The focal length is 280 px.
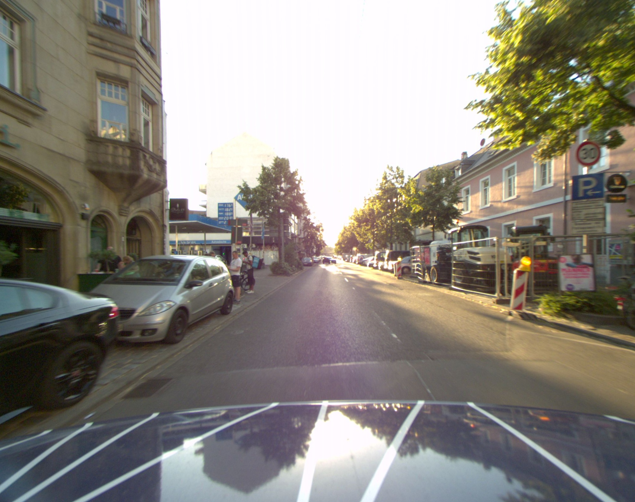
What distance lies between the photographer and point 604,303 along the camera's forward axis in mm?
5880

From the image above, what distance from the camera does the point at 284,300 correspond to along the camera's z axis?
35.3 ft

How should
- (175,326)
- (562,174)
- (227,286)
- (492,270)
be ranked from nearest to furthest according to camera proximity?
(175,326) < (227,286) < (492,270) < (562,174)

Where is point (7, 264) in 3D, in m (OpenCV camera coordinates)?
(-6.18, 0.29, 5.86)

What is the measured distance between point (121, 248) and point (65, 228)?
6.83ft

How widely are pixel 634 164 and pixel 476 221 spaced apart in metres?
11.9

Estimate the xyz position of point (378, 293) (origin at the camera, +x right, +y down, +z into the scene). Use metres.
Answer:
(2.65, 1.83, 12.04)

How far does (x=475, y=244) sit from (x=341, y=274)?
14295mm

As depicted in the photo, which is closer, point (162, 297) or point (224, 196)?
point (162, 297)

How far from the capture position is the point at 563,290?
6.56 m

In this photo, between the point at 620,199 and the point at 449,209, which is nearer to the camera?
the point at 620,199

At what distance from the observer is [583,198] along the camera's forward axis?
6.39 meters

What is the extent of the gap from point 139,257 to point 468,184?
2481cm

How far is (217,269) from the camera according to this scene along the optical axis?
742 centimetres

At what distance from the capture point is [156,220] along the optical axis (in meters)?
12.6

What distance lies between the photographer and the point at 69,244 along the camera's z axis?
27.2ft

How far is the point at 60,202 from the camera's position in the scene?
314 inches

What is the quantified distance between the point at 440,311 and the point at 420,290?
5055mm

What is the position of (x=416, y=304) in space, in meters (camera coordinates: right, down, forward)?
(3.34, 1.80, 9.29)

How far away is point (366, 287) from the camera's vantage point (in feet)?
45.8

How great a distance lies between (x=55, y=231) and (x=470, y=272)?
13.7 meters

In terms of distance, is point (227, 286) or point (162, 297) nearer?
point (162, 297)

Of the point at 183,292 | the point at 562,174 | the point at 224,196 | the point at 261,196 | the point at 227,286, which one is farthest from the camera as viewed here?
the point at 224,196
